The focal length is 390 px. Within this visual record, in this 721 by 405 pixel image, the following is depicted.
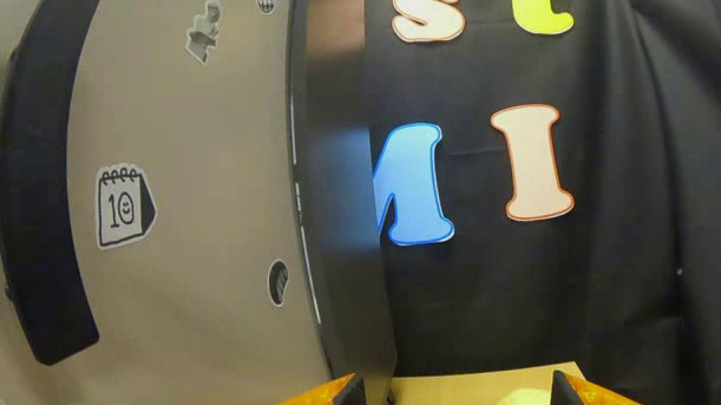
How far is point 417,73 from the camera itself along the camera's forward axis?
92.5 cm

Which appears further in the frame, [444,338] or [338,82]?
[444,338]

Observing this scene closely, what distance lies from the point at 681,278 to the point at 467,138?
0.662 m

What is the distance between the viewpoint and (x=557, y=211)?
82.6cm

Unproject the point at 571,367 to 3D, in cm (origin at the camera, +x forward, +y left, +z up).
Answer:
(73.7, -49.0, -45.9)

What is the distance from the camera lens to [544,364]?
838mm

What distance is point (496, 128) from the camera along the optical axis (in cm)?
86.9

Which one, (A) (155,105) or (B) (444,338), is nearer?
(A) (155,105)

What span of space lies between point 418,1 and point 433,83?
32.0 cm

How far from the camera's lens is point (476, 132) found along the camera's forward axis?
0.878m

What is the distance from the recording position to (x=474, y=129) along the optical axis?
87.9 centimetres

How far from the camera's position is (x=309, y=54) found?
1.355 feet

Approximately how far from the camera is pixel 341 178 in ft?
1.726

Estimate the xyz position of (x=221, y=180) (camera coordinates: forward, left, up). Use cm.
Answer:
(26.8, 10.3, 1.9)

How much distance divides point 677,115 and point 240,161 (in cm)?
91.4

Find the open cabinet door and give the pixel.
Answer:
(336, 181)

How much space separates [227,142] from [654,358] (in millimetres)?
1061

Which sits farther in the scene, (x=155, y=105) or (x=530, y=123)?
(x=530, y=123)
